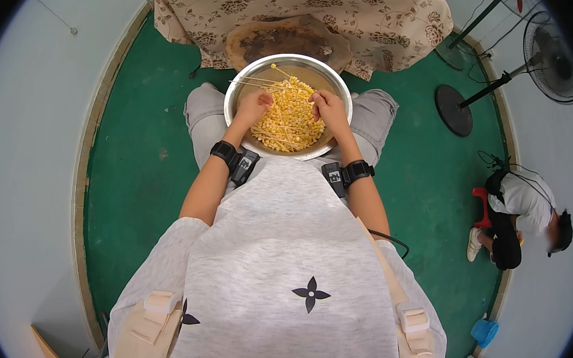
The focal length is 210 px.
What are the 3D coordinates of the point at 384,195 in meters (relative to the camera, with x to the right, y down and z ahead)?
(0.518, 0.082, 1.019)

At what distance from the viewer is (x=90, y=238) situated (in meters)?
0.896

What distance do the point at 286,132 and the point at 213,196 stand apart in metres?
0.263

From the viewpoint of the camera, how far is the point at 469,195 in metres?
1.048

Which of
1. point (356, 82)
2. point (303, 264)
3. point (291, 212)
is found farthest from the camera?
point (356, 82)

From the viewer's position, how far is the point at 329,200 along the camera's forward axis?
1.159ft

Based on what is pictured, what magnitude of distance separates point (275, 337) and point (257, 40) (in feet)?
2.973

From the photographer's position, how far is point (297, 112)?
0.533 m

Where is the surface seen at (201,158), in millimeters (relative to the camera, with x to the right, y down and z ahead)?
(-206, -51, 479)

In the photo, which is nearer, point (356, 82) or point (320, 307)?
point (320, 307)

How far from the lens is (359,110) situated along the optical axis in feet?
1.670

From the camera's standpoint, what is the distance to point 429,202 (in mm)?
1021

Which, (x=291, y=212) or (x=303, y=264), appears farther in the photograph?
(x=291, y=212)

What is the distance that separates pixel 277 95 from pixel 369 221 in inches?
16.03

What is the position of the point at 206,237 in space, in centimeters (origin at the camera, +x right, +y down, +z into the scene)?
(-10.0, 7.1, 23.9)

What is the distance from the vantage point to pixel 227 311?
15.4cm

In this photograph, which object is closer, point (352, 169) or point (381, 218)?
point (381, 218)

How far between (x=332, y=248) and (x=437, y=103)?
1469 millimetres

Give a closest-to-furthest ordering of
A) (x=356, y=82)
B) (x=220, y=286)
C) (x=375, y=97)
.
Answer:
(x=220, y=286) < (x=375, y=97) < (x=356, y=82)

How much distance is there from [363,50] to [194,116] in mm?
781

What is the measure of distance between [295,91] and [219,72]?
2.538ft

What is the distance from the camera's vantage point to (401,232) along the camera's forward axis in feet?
3.246

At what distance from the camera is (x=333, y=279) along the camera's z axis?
19.3 centimetres
